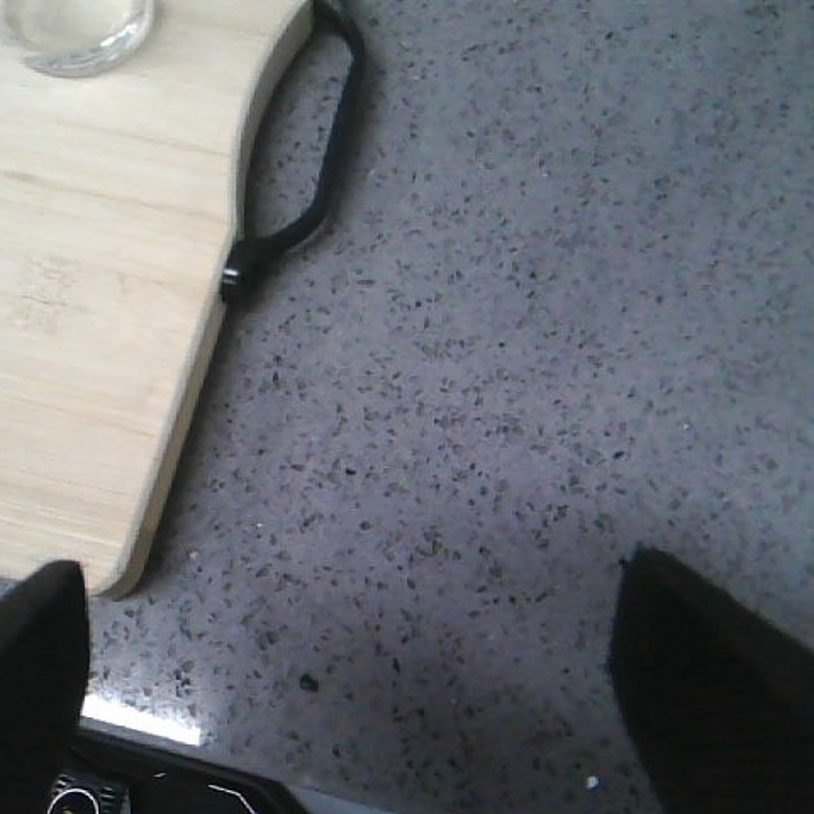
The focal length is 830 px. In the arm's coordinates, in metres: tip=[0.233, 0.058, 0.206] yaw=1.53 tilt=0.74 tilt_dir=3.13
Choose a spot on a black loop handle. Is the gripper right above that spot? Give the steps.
Black loop handle: pixel (251, 255)
Going straight down, the gripper lands at: (377, 658)
Gap right in the picture: about -0.029 m
Gap up in the picture: about 0.102 m
Picture right, in the arm's axes = (cos(yaw), sin(yaw)) = (cos(1.53), sin(1.53)) = (0.041, 0.999)
Picture up, in the arm's axes = (-sin(yaw), cos(yaw)) = (-0.999, 0.041)
Move = gap right * picture right + gap up * picture up = -0.029 * (0.041, 0.999) + 0.102 * (-0.999, 0.041) = (-0.103, -0.025) m
Target = tip + move = (0.233, 0.058) + (-0.103, -0.025) = (0.130, 0.033) m
Distance to move = sqrt((-0.103)^2 + (-0.025)^2) = 0.106 m
Lined up (within 0.02 m)? 0.106 >= 0.02, so no
